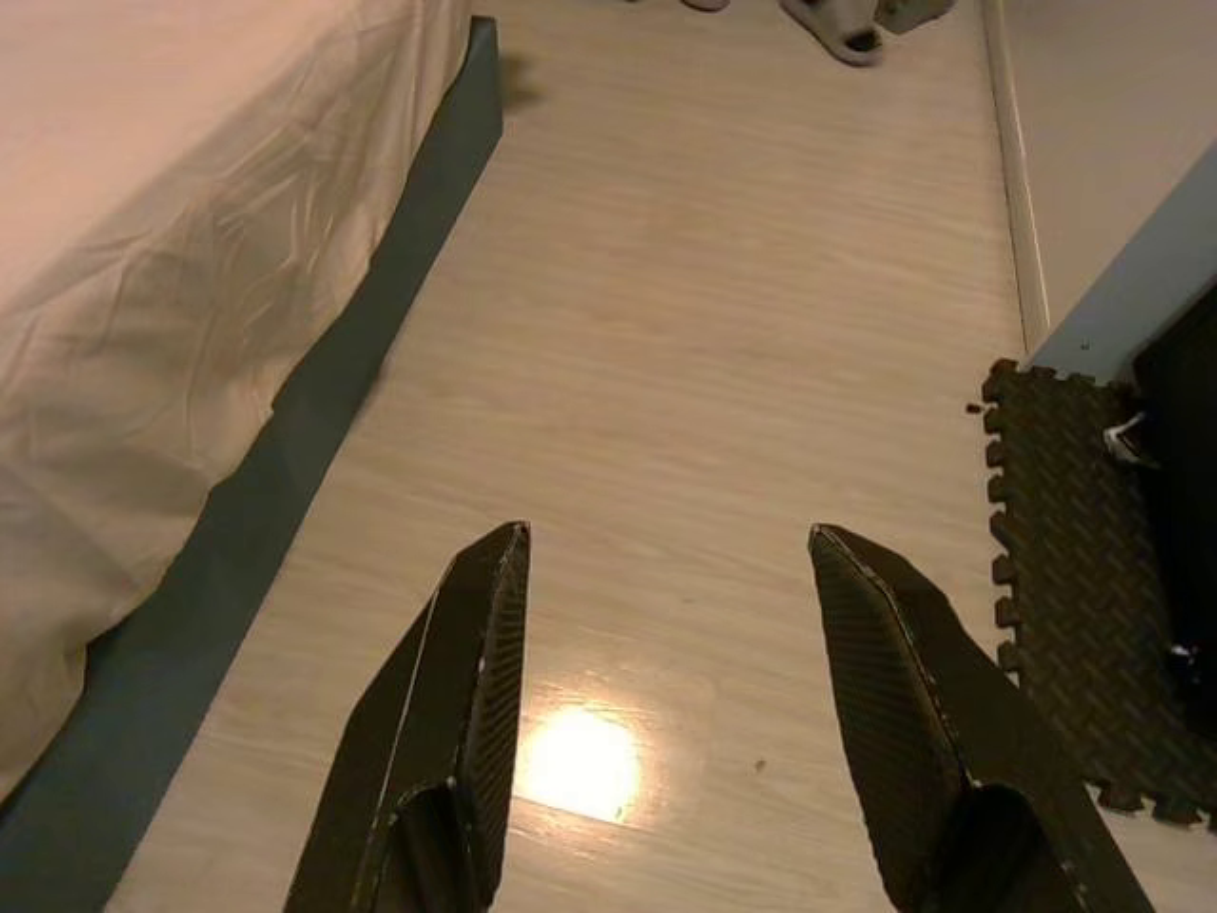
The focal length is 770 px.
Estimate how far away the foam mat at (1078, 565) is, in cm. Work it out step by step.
Real span ≈ 51.3 cm
Opposite edges: (1025, 372), (1143, 795)
Apparent span = √((1143 − 1025)² + (795 − 372)²) = 439 px
Distance = focal length × real span ÷ apparent span = 770 × 51.3 ÷ 439 = 90.0 cm
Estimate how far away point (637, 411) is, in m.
0.985
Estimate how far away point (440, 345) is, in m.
1.027
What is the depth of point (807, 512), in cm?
91.8
